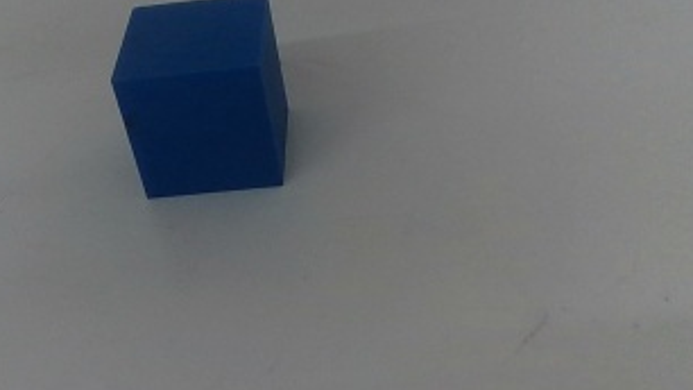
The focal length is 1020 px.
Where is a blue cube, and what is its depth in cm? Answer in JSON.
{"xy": [200, 73], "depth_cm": 33.2}
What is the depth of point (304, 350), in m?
0.297
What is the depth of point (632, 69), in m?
0.379
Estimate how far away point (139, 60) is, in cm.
34.6
